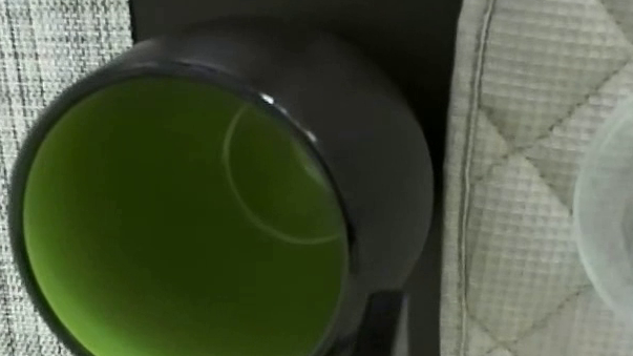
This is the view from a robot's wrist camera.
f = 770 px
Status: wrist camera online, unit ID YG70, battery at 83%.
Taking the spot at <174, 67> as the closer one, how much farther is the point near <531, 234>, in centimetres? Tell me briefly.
It's 8.3 cm farther away.
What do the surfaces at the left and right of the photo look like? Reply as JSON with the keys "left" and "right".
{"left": "grey and white woven fabric", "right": "pale quilted fabric"}
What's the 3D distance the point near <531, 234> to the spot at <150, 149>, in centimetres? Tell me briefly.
Around 13.1 cm.
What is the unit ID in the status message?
YG70
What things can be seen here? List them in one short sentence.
There is a dark mug with a green interior, a woven cloth, a quilted pale cloth, and part of a round whitish object at the right edge.
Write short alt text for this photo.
Dark mug with a green inside, seen from above
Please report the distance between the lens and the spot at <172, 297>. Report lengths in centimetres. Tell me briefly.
Estimated at 23.6 cm.
